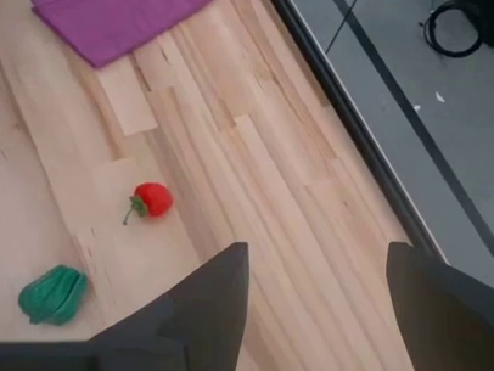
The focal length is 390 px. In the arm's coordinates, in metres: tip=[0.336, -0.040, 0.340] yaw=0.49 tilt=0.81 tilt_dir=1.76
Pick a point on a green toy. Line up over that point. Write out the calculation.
Green toy: pixel (50, 298)
Spot straight below the gripper: (196, 327)
Offset right in the image ≈ -0.138 m
Offset up in the image ≈ 0.018 m
Image right, in the arm's axes = (cos(yaw), sin(yaw)) = (cos(0.49), sin(0.49)) = (0.882, 0.471)
Image up, in the arm's axes = (-sin(yaw), cos(yaw)) = (-0.471, 0.882)
Move = offset right × image right + offset up × image up = -0.138 × (0.882, 0.471) + 0.018 × (-0.471, 0.882) = (-0.130, -0.049) m
Goal = tip + move = (0.336, -0.040) + (-0.130, -0.049) = (0.206, -0.089) m
Distance to move = √((-0.130)² + (-0.049)²) = 0.139 m
Lined up before the move (within 0.02 m)? 0.139 ≥ 0.02, so no
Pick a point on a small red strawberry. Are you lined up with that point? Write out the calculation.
Small red strawberry: pixel (152, 198)
Spot straight below the gripper: (196, 327)
Offset right in the image ≈ -0.063 m
Offset up in the image ≈ 0.129 m
Image right, in the arm's axes = (cos(yaw), sin(yaw)) = (cos(0.49), sin(0.49)) = (0.882, 0.471)
Image up, in the arm's axes = (-sin(yaw), cos(yaw)) = (-0.471, 0.882)
Move = offset right × image right + offset up × image up = -0.063 × (0.882, 0.471) + 0.129 × (-0.471, 0.882) = (-0.116, 0.084) m
Goal = tip + move = (0.336, -0.040) + (-0.116, 0.084) = (0.220, 0.044) m
Distance to move = √((-0.116)² + 0.084²) = 0.143 m
Lined up (within 0.02 m)? 0.143 ≥ 0.02, so no
